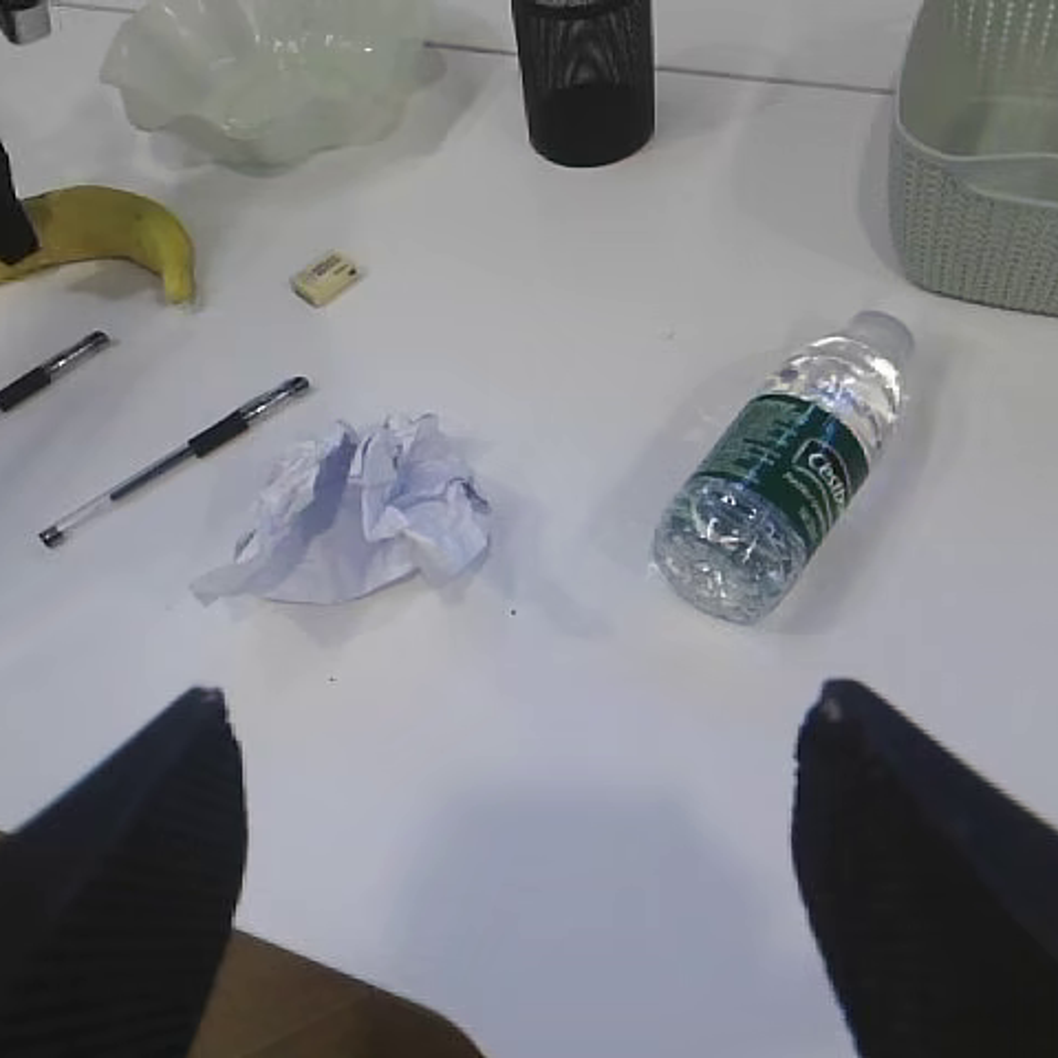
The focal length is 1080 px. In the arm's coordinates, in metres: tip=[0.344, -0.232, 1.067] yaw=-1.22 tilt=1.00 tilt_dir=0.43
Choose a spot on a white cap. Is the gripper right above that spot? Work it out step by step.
White cap: pixel (882, 331)
Spot straight below the gripper: (619, 1026)
Gap right in the picture: about 0.139 m
Gap up in the picture: about 0.272 m
Picture right, in the arm's axes = (cos(yaw), sin(yaw)) = (cos(-1.22), sin(-1.22)) = (0.344, -0.939)
Picture up, in the arm's axes = (-sin(yaw), cos(yaw)) = (0.939, 0.344)
Move = gap right * picture right + gap up * picture up = 0.139 * (0.344, -0.939) + 0.272 * (0.939, 0.344) = (0.303, -0.037) m
Goal = tip + move = (0.344, -0.232) + (0.303, -0.037) = (0.647, -0.269) m
Distance to move = sqrt(0.303^2 + (-0.037)^2) = 0.305 m
Lined up (within 0.02 m)? 0.305 >= 0.02, so no
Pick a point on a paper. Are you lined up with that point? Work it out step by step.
Paper: pixel (344, 549)
Spot straight below the gripper: (619, 1026)
Gap right in the picture: about -0.113 m
Gap up in the picture: about 0.203 m
Picture right, in the arm's axes = (cos(yaw), sin(yaw)) = (cos(-1.22), sin(-1.22)) = (0.344, -0.939)
Picture up, in the arm's axes = (-sin(yaw), cos(yaw)) = (0.939, 0.344)
Move = gap right * picture right + gap up * picture up = -0.113 * (0.344, -0.939) + 0.203 * (0.939, 0.344) = (0.152, 0.176) m
Goal = tip + move = (0.344, -0.232) + (0.152, 0.176) = (0.496, -0.056) m
Distance to move = sqrt(0.152^2 + 0.176^2) = 0.233 m
Lined up (within 0.02 m)? 0.233 >= 0.02, so no
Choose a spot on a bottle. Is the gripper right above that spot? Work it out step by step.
Bottle: pixel (765, 497)
Spot straight below the gripper: (619, 1026)
Gap right in the picture: about 0.073 m
Gap up in the picture: about 0.179 m
Picture right, in the arm's axes = (cos(yaw), sin(yaw)) = (cos(-1.22), sin(-1.22)) = (0.344, -0.939)
Picture up, in the arm's axes = (-sin(yaw), cos(yaw)) = (0.939, 0.344)
Move = gap right * picture right + gap up * picture up = 0.073 * (0.344, -0.939) + 0.179 * (0.939, 0.344) = (0.193, -0.007) m
Goal = tip + move = (0.344, -0.232) + (0.193, -0.007) = (0.537, -0.239) m
Distance to move = sqrt(0.193^2 + (-0.007)^2) = 0.193 m
Lined up (within 0.02 m)? 0.193 >= 0.02, so no
